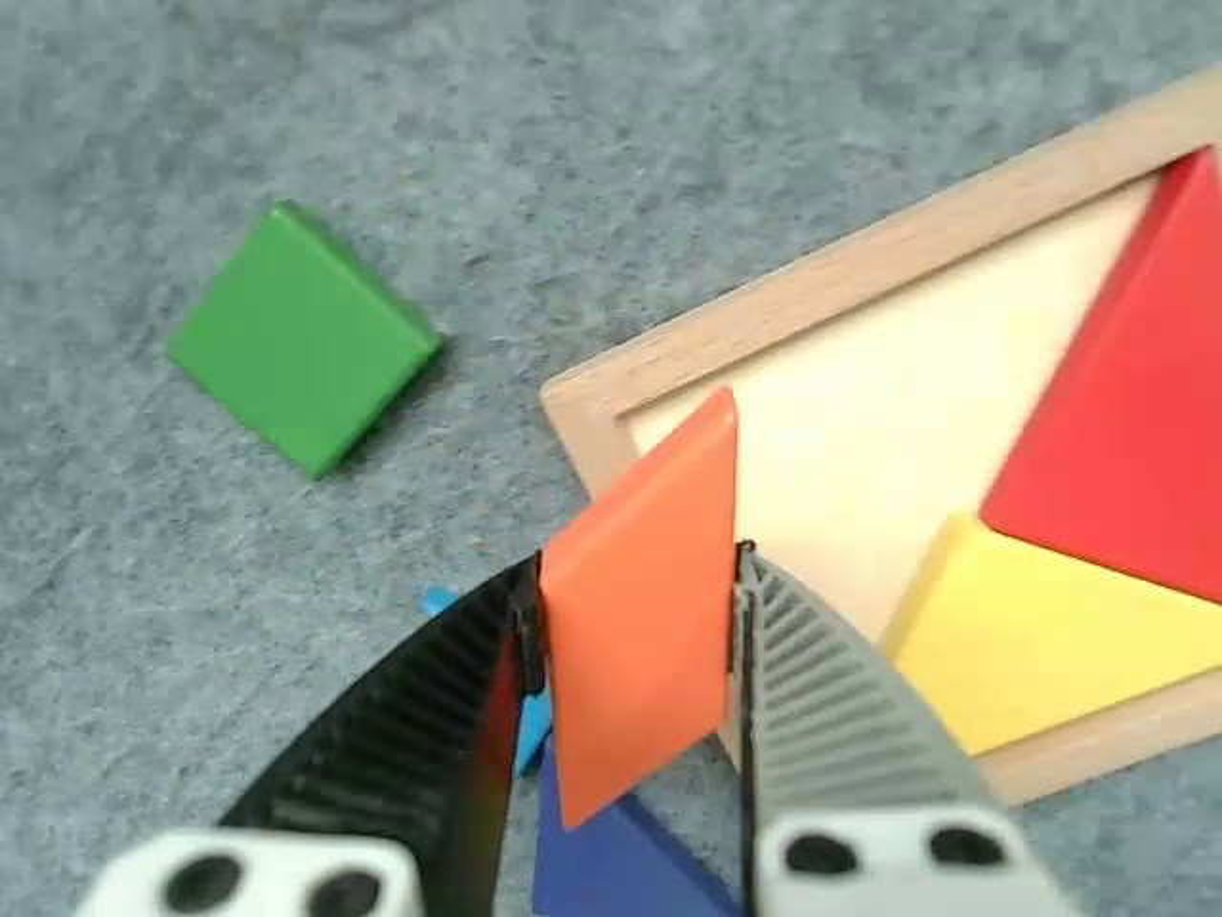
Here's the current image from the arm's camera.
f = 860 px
the green square seen at (302, 339) depth value = 14.9 centimeters
width of the green square seen at (302, 339) = 3.6 centimeters
